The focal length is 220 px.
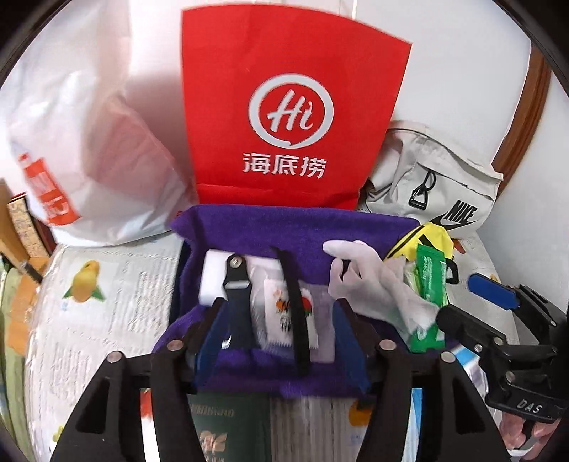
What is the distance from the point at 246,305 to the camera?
0.188m

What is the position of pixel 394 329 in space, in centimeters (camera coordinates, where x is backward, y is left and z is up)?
(-22.3, -13.5, -9.8)

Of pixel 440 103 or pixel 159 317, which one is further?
pixel 440 103

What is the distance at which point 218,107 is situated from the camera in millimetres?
181

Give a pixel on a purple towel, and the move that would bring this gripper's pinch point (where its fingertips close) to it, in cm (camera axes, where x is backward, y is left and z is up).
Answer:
[285,224], offset (-15.1, -0.5, 6.4)

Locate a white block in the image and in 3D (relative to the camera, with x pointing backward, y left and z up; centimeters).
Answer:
[213,277], at (-19.5, 6.2, -2.9)

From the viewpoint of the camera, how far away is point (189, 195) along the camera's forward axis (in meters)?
0.288

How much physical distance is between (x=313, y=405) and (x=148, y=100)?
1.470 ft

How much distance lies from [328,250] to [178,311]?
0.186 m

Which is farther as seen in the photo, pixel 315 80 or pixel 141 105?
pixel 141 105

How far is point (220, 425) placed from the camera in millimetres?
107

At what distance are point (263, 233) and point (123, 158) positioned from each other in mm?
192

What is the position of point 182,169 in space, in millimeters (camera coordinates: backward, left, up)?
(-265, 135, 107)

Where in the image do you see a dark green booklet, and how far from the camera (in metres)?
(221, 426), 0.107 metres

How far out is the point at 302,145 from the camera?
0.220 metres

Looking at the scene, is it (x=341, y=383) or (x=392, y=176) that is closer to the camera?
(x=341, y=383)

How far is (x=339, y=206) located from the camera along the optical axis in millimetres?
295

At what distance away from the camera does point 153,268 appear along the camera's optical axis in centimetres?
23.7

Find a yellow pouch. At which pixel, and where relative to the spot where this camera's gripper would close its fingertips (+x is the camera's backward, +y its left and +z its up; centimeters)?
(430, 231), offset (-12.7, -21.3, 5.7)

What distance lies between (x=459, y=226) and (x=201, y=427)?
1.543ft

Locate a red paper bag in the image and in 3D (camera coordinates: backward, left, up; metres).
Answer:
[285,107], at (-0.184, -0.004, 0.138)

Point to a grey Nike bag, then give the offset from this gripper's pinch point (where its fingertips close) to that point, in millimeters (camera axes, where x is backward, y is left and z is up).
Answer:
(437, 185), offset (-131, -240, 129)

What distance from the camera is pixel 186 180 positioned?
27.6 cm
